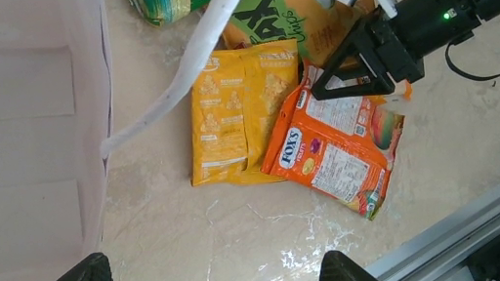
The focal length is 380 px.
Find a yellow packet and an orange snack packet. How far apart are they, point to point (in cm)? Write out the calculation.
Yellow packet: pixel (240, 90), depth ~ 37.8 cm
Orange snack packet: pixel (334, 146), depth ~ 40.9 cm
Difference across the image ~ 11.8 cm
Depth difference = 40.9 - 37.8 = 3.1 cm
Distance = sqrt(difference across the image**2 + depth difference**2) = sqrt(11.8**2 + 3.1**2) = 12.2 cm
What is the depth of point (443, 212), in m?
0.477
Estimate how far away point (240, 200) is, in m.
0.408
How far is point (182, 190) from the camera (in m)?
0.392
